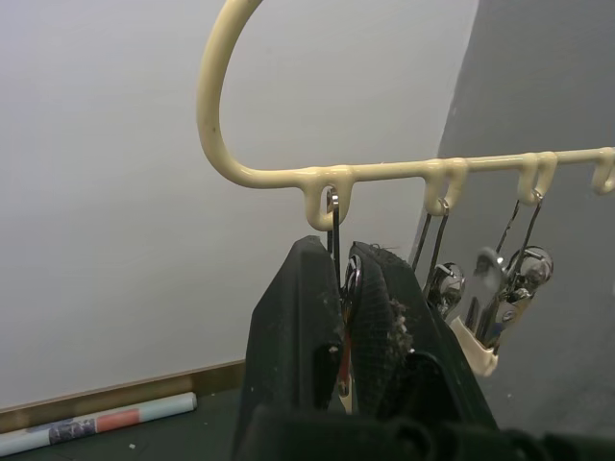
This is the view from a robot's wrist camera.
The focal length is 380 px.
From the look of it, pixel (381,260) is 8.4 cm from the camera.
From the lens, pixel (444,90) is about 71.3 cm away.
Between pixel (203,124) and pixel (434,50), the greater distance from the camera belongs to pixel (434,50).
From where the picture was taken, pixel (55,37) is about 45.8 cm away.
The camera is separated from pixel (52,231) by 57.9 cm.
